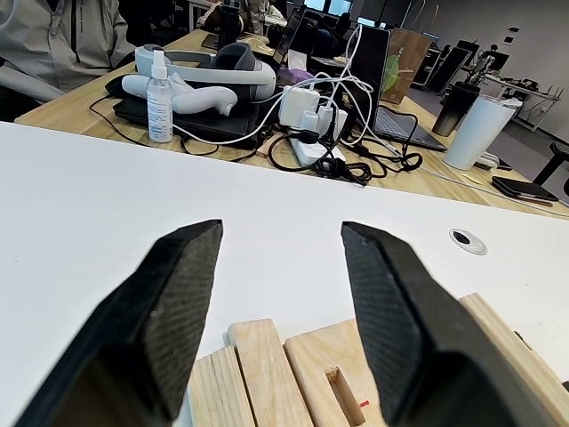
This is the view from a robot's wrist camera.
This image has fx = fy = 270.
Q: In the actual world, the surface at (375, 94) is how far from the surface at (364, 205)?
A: They're about 36.1 cm apart.
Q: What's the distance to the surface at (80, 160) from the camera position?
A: About 37.5 cm.
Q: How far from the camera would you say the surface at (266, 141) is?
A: That's 56.7 cm.
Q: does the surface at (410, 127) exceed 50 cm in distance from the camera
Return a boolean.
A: true
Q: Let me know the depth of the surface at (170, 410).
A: It's roughly 6.3 cm from the lens.
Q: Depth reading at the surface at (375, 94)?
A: About 66.0 cm.
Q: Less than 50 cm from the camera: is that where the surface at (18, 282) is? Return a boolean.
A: true
